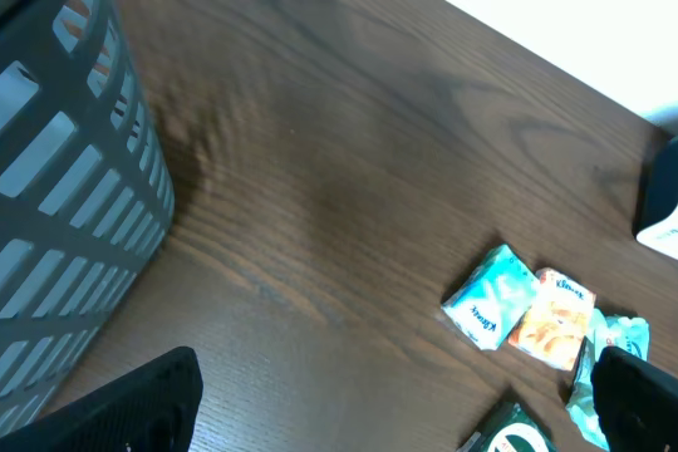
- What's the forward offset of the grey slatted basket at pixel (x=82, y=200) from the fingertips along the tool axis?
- roughly 8.2 centimeters
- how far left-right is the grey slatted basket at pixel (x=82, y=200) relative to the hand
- left: 12.7 centimeters
